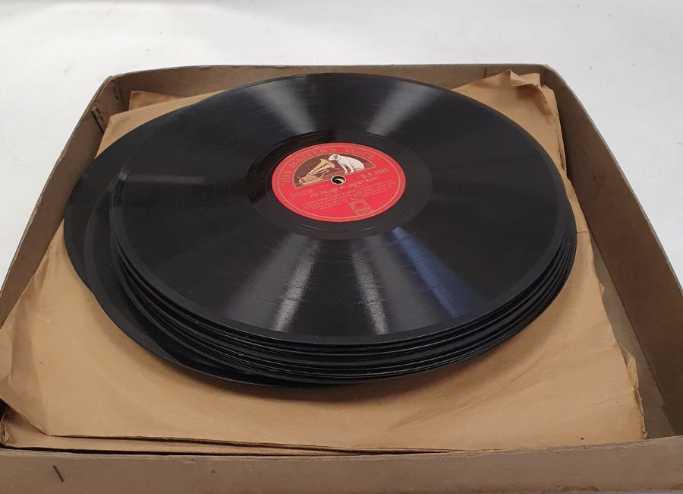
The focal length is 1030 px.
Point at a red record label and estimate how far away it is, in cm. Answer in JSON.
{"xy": [338, 182], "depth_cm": 58.0}
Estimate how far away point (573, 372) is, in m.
0.513
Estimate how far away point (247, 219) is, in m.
0.540
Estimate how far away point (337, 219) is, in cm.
54.8
